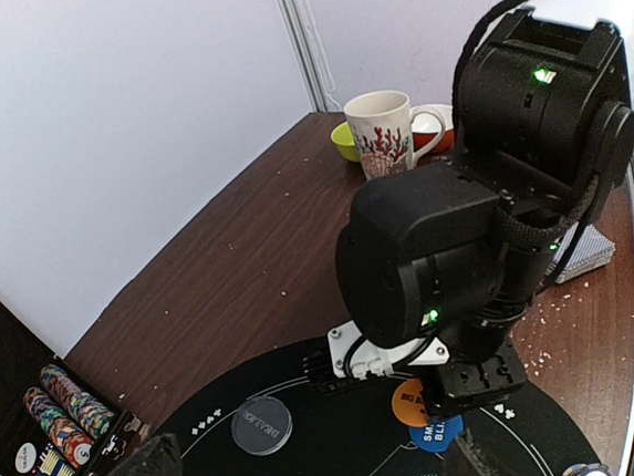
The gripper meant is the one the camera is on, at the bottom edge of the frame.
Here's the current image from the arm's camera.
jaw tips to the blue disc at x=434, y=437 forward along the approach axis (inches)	5
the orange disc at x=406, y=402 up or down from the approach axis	down
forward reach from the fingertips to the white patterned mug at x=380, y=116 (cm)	42
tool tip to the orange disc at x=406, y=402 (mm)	254
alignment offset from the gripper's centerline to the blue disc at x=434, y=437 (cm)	right 11, down 17
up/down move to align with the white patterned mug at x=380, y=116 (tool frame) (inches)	up 3
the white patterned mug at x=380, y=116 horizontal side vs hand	right
